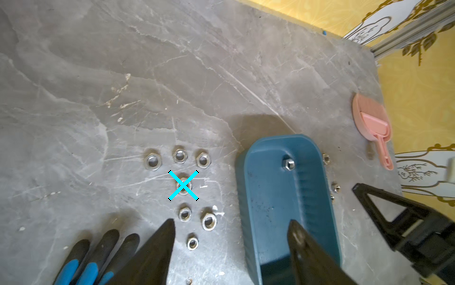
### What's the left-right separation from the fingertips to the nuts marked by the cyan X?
Left 74 mm

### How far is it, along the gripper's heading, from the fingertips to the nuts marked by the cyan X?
137 mm

